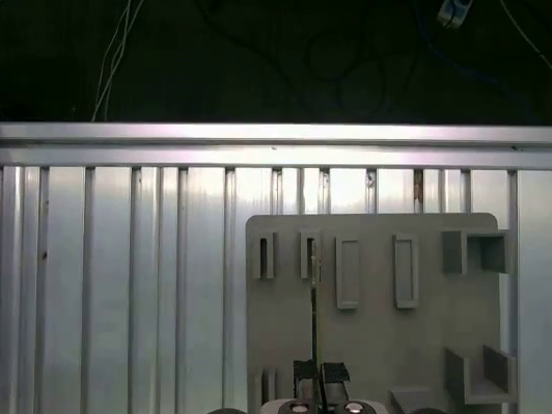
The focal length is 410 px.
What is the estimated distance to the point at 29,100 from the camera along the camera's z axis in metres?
1.234

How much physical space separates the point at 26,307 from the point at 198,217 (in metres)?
0.165

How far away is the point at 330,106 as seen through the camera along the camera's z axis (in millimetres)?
1194

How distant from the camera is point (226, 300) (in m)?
0.345

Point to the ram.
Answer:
(314, 298)

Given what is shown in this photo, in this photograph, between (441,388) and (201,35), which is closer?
(441,388)

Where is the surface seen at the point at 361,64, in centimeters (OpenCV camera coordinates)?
(24.9, -41.2, 119.8)

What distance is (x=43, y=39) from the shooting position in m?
1.254

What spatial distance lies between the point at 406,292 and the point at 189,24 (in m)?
1.152

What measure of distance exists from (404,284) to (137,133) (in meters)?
0.253

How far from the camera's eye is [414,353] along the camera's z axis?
12.78 inches

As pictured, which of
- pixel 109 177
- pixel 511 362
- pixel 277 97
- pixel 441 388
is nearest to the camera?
pixel 511 362

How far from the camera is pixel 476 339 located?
0.323 metres

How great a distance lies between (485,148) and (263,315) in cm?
23.4

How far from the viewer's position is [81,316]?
34.9 centimetres

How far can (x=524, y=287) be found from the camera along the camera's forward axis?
33.3 centimetres

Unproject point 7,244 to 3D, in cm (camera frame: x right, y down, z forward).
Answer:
(-22.8, 3.2, 35.4)

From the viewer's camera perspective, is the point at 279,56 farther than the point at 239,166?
Yes
